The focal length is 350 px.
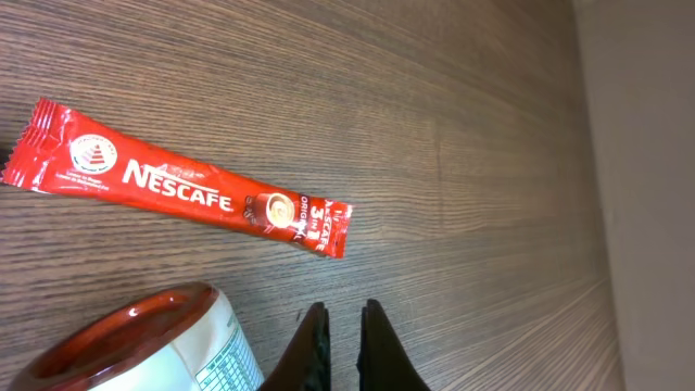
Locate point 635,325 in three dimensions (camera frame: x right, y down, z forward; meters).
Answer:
(0.465, 0.208, 0.564)

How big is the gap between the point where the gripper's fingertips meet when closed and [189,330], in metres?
0.05

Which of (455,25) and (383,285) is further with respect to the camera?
(455,25)

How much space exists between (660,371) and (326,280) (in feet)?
2.08

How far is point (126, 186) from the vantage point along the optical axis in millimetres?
144

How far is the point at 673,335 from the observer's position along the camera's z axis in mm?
530

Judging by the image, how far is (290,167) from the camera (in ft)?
0.69

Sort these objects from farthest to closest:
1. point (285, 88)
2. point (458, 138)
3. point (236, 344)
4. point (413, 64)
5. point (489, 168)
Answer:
point (489, 168) → point (458, 138) → point (413, 64) → point (285, 88) → point (236, 344)

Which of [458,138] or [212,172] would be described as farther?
[458,138]

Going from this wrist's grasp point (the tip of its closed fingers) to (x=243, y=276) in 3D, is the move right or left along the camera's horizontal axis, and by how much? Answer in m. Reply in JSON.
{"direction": "left", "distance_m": 0.053}

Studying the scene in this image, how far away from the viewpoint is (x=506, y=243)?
0.37 m

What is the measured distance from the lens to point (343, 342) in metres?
0.22

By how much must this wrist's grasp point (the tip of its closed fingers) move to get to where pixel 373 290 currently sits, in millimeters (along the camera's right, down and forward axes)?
(18, 30, 145)

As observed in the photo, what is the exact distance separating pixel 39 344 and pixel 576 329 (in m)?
0.57

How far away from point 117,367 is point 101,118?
0.10 metres

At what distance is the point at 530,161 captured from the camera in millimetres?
436

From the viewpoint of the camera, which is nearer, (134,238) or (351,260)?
(134,238)

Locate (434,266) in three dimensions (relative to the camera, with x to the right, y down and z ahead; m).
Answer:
(0.071, 0.057, 0.287)

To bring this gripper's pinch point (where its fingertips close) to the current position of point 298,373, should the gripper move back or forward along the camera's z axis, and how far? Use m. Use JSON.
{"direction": "back", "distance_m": 0.033}

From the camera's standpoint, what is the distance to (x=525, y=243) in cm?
40.1

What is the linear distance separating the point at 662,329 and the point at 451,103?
530 mm

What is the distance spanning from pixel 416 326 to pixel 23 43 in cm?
27.0

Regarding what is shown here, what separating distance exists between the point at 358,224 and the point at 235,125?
0.332 feet

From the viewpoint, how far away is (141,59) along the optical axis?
16.3 cm

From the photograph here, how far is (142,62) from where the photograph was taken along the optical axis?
0.536 feet

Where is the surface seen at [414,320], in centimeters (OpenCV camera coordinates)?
(5.0, 9.3, 26.4)

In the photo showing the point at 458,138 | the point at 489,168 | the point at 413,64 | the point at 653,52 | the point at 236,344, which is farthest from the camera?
the point at 653,52
